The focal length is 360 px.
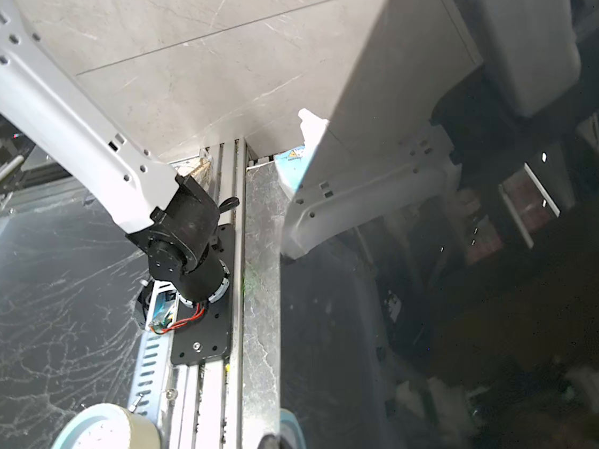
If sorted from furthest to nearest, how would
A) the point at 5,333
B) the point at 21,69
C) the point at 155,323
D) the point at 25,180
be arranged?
the point at 25,180 > the point at 5,333 > the point at 155,323 > the point at 21,69

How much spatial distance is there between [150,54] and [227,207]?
0.264 meters

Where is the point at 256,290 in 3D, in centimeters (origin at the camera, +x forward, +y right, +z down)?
(45.0, -5.5, 7.9)

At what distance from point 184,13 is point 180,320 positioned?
411 millimetres

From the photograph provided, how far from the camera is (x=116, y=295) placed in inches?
19.62

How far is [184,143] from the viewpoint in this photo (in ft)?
2.234

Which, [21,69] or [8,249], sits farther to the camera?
[8,249]

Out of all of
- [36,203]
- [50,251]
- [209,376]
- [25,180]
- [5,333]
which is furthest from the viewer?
[25,180]

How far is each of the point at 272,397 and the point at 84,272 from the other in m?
0.363

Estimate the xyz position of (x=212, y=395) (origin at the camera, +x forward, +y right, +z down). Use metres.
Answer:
(0.373, -0.093, 0.171)

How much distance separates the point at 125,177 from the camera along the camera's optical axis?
1.049 ft

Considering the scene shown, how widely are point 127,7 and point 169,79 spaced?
101 millimetres

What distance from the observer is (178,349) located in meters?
0.412

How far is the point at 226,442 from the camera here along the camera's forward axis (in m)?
0.340

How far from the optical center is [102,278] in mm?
528

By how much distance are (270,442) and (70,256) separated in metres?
0.610

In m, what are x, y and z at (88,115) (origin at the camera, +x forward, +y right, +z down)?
(0.298, -0.169, -0.080)

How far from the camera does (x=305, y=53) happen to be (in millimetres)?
593

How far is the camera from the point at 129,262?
535mm

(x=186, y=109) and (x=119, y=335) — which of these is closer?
(x=119, y=335)

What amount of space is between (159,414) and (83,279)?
0.857 feet

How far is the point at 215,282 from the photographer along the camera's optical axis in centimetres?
43.4

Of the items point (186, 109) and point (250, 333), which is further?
point (186, 109)
